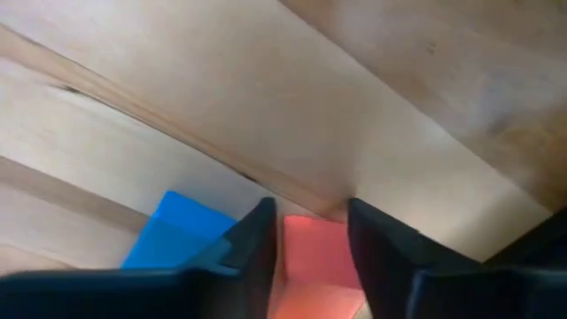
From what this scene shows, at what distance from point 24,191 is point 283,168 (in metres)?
0.09

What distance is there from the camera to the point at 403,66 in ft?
0.28

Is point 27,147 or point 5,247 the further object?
point 5,247

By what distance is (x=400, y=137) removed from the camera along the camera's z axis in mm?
98

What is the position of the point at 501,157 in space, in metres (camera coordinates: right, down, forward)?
(0.079, -0.001, 0.106)

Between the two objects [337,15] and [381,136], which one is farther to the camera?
[381,136]

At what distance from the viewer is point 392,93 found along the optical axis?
8.9cm

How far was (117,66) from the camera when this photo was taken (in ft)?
0.26

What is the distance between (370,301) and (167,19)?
96mm

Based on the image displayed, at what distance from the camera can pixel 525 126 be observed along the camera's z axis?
10.0 centimetres

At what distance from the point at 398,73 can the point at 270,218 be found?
0.06m

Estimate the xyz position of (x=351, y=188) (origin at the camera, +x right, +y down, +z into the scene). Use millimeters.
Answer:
(24, 11, 109)

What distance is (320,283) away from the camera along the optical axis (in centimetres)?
10.1

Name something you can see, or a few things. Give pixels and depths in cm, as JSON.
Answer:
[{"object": "blue block", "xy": [173, 234], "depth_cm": 10.2}, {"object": "red block", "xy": [314, 252], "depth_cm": 10.6}]

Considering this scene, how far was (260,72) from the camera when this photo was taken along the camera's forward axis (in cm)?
8.3

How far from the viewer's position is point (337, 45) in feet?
0.26

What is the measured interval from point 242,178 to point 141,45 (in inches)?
2.00
